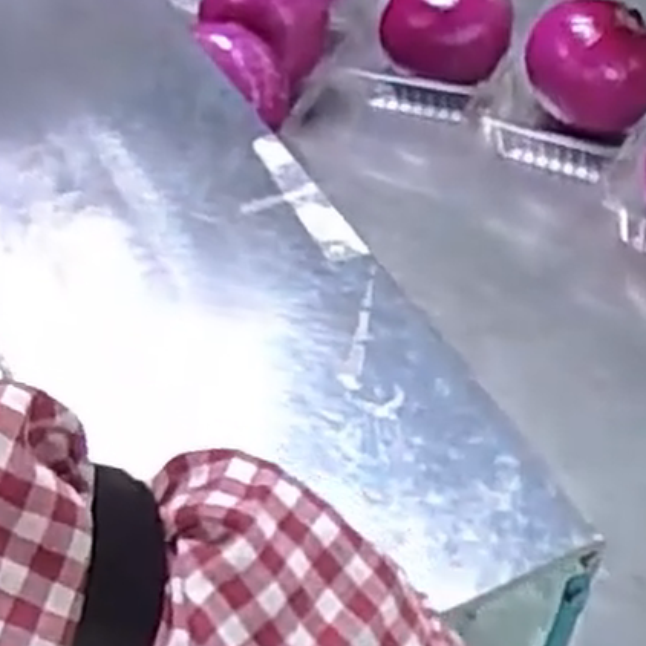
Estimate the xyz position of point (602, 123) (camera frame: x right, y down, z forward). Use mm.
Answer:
(204, -146, 887)

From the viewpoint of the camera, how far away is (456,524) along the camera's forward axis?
44.3cm

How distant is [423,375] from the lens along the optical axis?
49.5cm

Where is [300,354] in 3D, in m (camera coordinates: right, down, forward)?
(-0.009, 0.013, 0.502)

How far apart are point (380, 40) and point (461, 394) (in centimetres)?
49.6

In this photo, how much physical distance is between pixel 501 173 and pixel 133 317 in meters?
0.432

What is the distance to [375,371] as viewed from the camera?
1.629 feet

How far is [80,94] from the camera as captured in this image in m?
0.633

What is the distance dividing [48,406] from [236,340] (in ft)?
0.810

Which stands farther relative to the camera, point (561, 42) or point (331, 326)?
point (561, 42)

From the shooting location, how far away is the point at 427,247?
0.894 meters

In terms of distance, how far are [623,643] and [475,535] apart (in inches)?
8.12

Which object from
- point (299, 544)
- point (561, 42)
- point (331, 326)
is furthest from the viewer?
point (561, 42)

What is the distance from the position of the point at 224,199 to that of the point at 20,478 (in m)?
0.336

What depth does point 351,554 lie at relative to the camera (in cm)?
29.5

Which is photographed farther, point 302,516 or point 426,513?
point 426,513

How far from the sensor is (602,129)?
2.901 ft

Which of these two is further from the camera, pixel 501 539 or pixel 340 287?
pixel 340 287

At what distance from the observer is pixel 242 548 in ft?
0.900

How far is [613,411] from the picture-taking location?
28.40 inches

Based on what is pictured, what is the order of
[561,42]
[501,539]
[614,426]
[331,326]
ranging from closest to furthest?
[501,539]
[331,326]
[614,426]
[561,42]

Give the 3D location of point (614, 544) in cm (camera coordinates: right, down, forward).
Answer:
(15.5, 11.8, 63.8)

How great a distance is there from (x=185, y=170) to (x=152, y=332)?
10.8 cm
